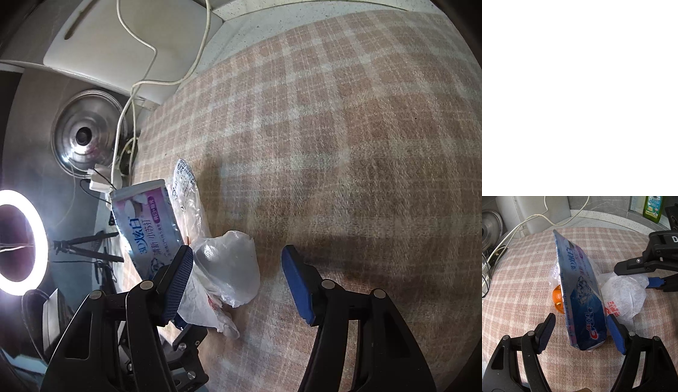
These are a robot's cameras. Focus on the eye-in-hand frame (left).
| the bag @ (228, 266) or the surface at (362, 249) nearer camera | the surface at (362, 249) |
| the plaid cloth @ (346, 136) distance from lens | 11.0 cm |
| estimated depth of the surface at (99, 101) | 40.6 cm |
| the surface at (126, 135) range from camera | 51.9 cm |
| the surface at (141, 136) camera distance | 39.5 cm |
